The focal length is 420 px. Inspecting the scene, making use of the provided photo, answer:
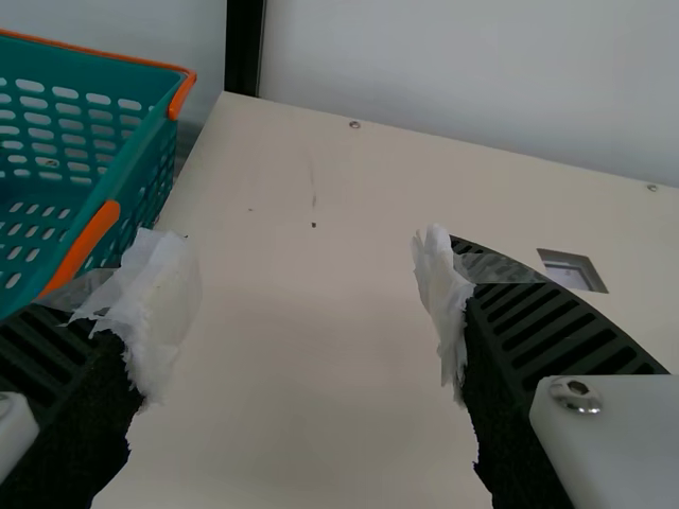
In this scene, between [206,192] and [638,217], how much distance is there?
526 mm

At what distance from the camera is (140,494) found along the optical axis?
20.8 centimetres

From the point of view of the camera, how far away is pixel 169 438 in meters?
0.23

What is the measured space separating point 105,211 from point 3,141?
34.2 centimetres

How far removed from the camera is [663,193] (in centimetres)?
58.9

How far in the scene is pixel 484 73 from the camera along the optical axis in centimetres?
55.9

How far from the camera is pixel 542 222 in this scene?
46.8cm

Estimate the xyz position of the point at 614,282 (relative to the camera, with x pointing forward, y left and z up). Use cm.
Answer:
(42.1, -28.3, -3.6)

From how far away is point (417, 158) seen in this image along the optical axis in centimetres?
50.4

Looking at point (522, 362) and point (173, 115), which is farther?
point (173, 115)

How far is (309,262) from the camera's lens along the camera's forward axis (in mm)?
344

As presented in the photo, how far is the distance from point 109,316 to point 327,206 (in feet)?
1.04

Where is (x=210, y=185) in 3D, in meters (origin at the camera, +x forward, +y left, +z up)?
(0.385, 0.120, 0.058)

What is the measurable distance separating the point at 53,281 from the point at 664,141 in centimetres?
77.0

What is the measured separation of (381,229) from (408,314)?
0.10 metres

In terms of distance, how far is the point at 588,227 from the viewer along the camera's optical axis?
1.583ft

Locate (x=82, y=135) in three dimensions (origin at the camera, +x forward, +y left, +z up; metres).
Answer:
(0.464, 0.291, 0.127)

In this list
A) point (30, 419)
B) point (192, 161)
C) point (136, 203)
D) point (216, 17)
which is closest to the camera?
point (30, 419)

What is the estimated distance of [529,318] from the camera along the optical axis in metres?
0.09

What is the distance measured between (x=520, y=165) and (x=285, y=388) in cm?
44.7

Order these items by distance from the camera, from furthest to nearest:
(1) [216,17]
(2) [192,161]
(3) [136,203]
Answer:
(1) [216,17] → (2) [192,161] → (3) [136,203]

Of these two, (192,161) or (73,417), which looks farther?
(192,161)

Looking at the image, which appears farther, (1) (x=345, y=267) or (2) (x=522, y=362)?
(1) (x=345, y=267)
